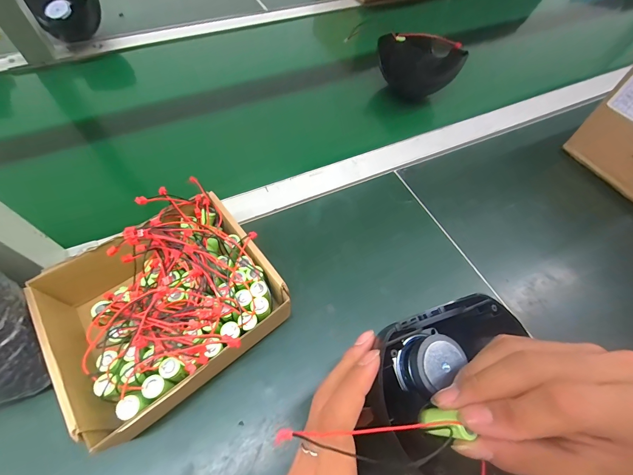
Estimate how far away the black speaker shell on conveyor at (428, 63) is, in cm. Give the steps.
Edges: (378, 55), (468, 55)
Real size ~ 14.4 cm
Size in pixels = 468 - 378 = 90 px
Focal length ~ 300 px
Distance from the camera = focal length * real size / size in pixels = 300 * 14.4 / 90 = 48.0 cm
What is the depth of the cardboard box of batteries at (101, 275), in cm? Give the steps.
Edges: (54, 393), (283, 278)
Real size ~ 21.5 cm
Size in pixels = sqrt((283 - 54)**2 + (393 - 278)**2) = 256 px
Distance from the camera = focal length * real size / size in pixels = 300 * 21.5 / 256 = 25.2 cm
